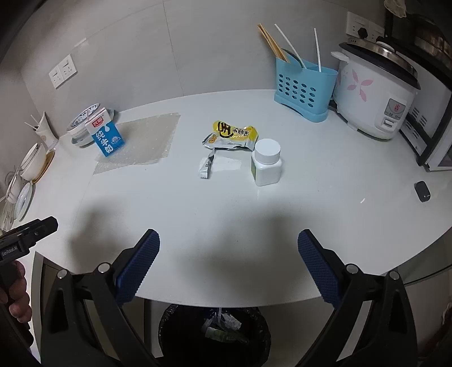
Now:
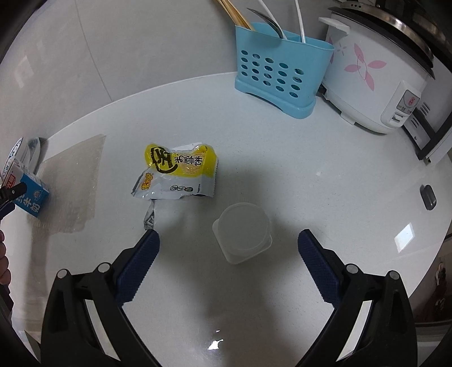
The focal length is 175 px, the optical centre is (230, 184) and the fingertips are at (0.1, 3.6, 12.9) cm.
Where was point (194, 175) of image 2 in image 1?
[242, 139]
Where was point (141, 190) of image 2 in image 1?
[208, 143]
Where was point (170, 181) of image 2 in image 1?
[227, 141]
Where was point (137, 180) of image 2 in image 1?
[206, 137]
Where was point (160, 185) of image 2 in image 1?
[221, 142]
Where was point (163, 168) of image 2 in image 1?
[223, 134]
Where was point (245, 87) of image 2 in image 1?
[281, 99]
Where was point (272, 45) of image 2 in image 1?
[297, 71]
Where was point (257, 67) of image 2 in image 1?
[288, 86]
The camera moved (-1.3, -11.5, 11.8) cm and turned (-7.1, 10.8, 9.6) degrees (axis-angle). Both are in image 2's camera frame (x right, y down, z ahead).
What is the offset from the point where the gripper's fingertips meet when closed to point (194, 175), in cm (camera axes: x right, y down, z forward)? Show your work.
In image 1: (242, 139)
Lens distortion: small
With the camera's turn undone = (242, 139) rotated by (7.1, -10.8, -9.6) degrees = (199, 116)
Shift in y = 116 - 175 = -59 px
Pixels from centre = 116 - 184 = -68 px
Depth = (focal length * move down - pixels from centre * move ahead) / shift = (175 * (-11.5) - (-68) * 11.8) / (-59) = (-2012.5 - (-802.4)) / (-59) = -1210.1 / (-59) = 20.5 cm
Right of the camera = (x - centre x) * depth / focal length = (194 - 230) * 20.5 / 175 = -4.2 cm
Down from the camera = (y - centre y) * depth / focal length = (175 - 184) * 20.5 / 175 = -1.1 cm
From the fingertips = (right, down, depth) - fingertips = (-4.2, -1.1, 20.5) - (0.1, 3.6, 12.9) = (-4.3, -4.7, 7.6) cm
Would closing now pinch that exact spot? no
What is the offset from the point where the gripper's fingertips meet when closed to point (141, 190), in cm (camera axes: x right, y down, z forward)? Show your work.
In image 1: (208, 143)
Lens distortion: small
With the camera's turn undone = (208, 143) rotated by (7.1, -10.8, -9.6) degrees = (163, 124)
Shift in y = 124 - 190 = -66 px
Pixels from centre = 124 - 184 = -60 px
Depth = (focal length * move down - pixels from centre * move ahead) / shift = (175 * (-11.5) - (-60) * 11.8) / (-66) = (-2012.5 - (-708)) / (-66) = -1304.5 / (-66) = 19.8 cm
Right of the camera ~ -11.2 cm
Down from the camera ~ 0.8 cm
From the fingertips = (right, down, depth) - fingertips = (-11.2, 0.8, 19.8) - (0.1, 3.6, 12.9) = (-11.3, -2.8, 6.9) cm
Would closing now pinch that exact spot? no
